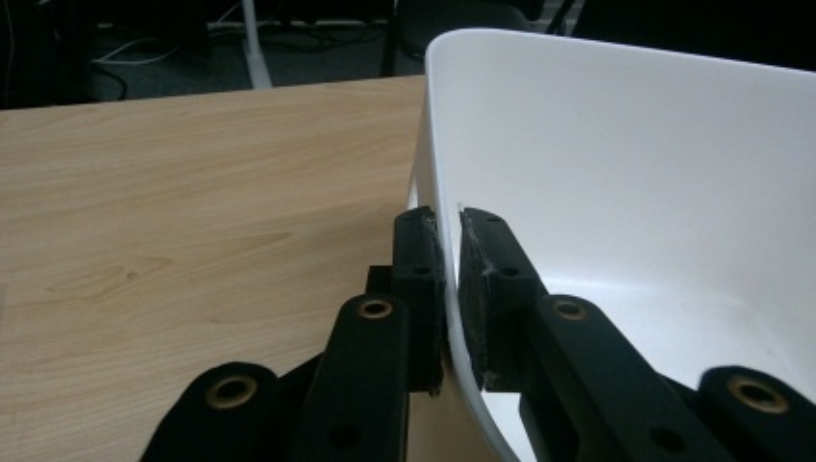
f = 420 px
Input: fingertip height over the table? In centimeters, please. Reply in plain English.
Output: I'd estimate 12.4cm.
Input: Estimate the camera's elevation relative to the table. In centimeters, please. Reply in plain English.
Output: The camera is at 20.9cm.
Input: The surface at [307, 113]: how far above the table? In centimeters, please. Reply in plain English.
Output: It's 0.0cm up.
